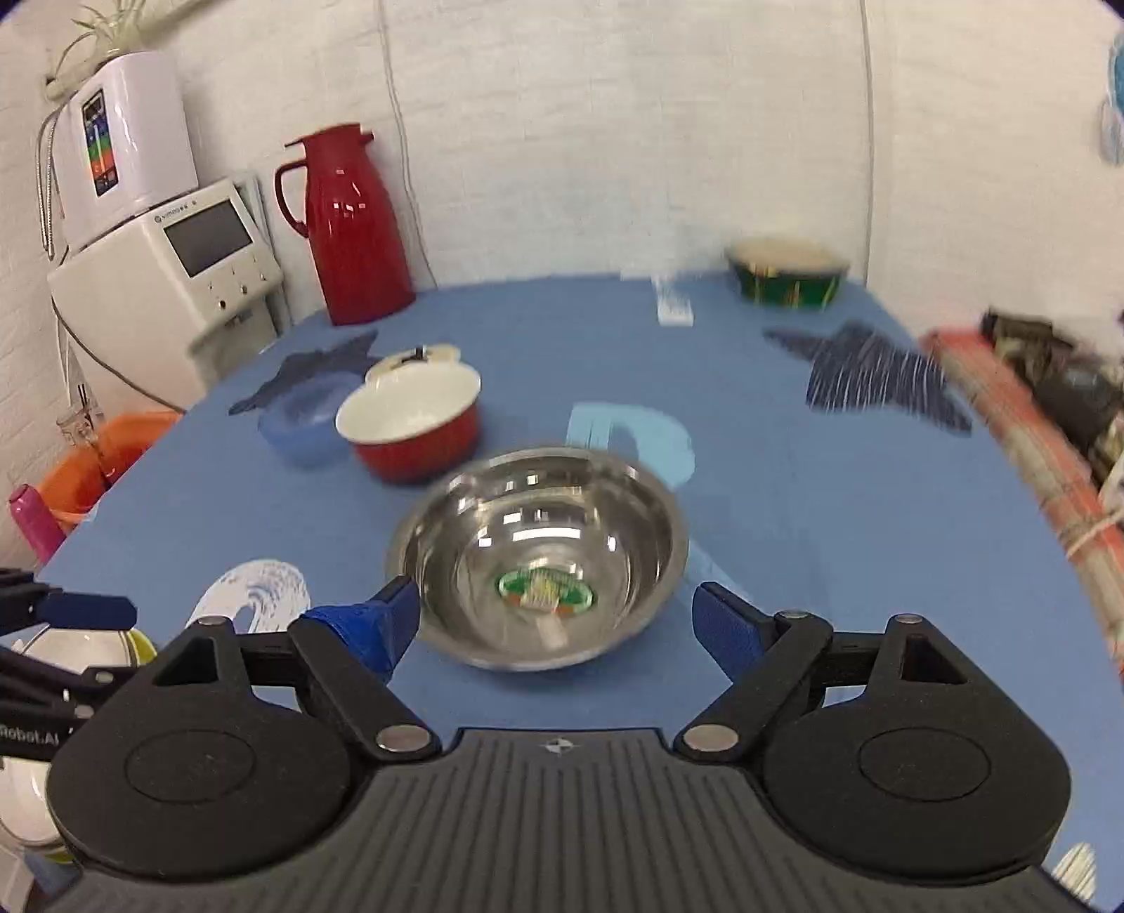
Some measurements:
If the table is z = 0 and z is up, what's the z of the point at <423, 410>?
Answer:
2.5 cm
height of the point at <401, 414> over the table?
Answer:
2.5 cm
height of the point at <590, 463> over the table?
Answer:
4.1 cm
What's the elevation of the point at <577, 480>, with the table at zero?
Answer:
3.3 cm
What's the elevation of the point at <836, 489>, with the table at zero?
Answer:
0.0 cm
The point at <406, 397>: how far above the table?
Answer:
3.7 cm
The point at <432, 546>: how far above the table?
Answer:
2.8 cm
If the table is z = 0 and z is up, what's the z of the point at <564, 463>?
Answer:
4.0 cm
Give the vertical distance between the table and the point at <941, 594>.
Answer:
0.0 cm
